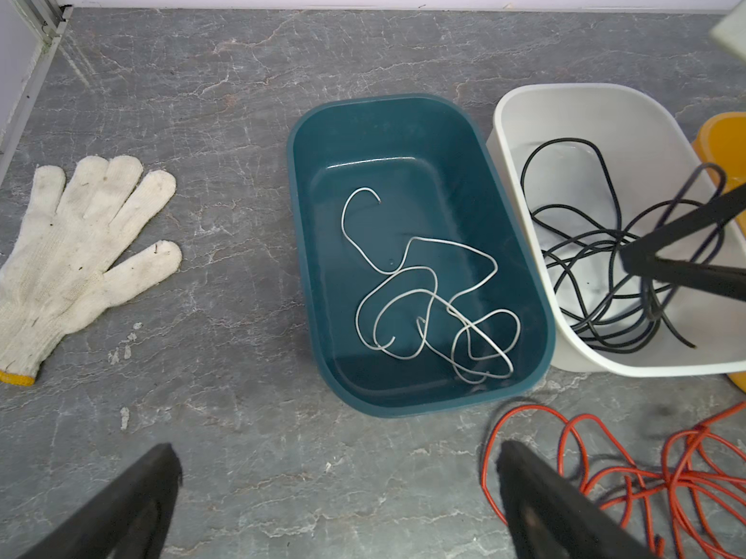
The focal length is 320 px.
Compute the lateral displacement of the white knit glove from the center of the fingertips. Roughly is fine. Reply in plain English. -> Around 23 cm left.
Compute the lateral displacement of the teal bin @ (403, 146) from the center of the fingertips. Roughly is fine. Reply in plain English. -> Around 8 cm right.
Compute the lateral displacement of the white bin @ (608, 114) from the center of the fingertips. Roughly is fine. Reply in plain English. -> Around 27 cm right.
in gripper-cam coordinates, is the white bin @ (608, 114) an up move or a down move? Reply in plain English. -> Up, toward the white bin @ (608, 114).
Compute the distance along the gripper's forward axis from the finger tips to the white knit glove. Roughly is fine. Reply in plain English. -> 19 cm along the approach axis.
Based on the hand-eye camera, up or down to aim at the teal bin @ (403, 146)? Reply in plain English. -> Nudge it up.
